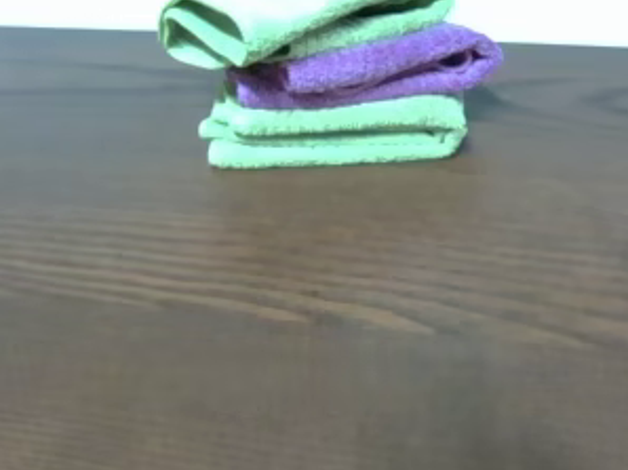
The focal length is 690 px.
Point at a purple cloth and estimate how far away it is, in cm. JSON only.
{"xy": [437, 62], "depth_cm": 41.7}
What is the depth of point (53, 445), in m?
0.279
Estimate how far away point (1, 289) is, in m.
0.353
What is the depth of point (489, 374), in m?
0.302
